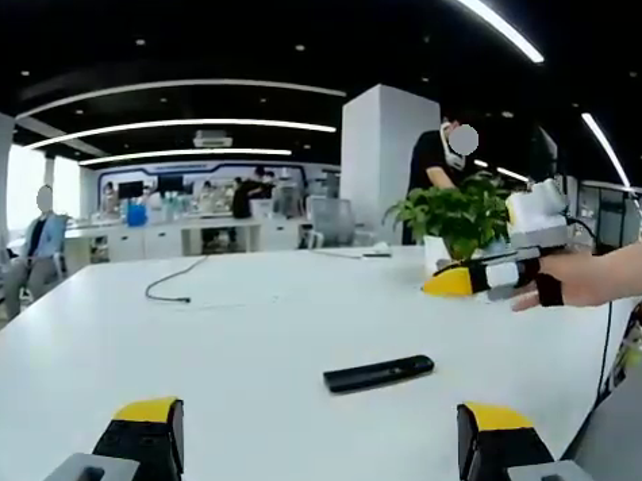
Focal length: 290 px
| camera range to pixel [415, 92] | 3266 mm |
| pixel [268, 206] distance to camera | 3519 mm |
| the potted plant at [457, 218] to pixel [402, 274] dist | 252 mm |
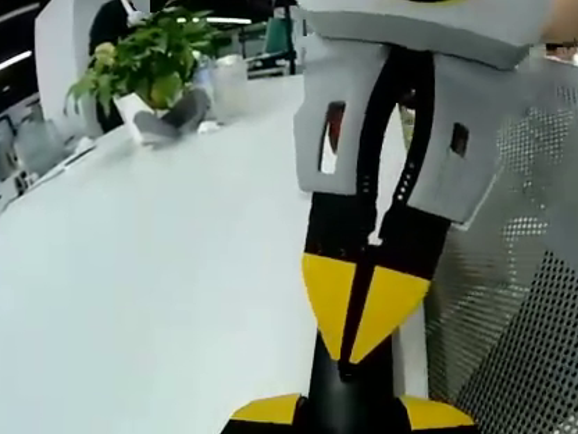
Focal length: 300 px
| camera range to the white table at [146, 309] | 187 mm |
| pixel [503, 92] distance to camera | 73 mm |
| the white table at [146, 309] to pixel [264, 418] dist | 145 mm |
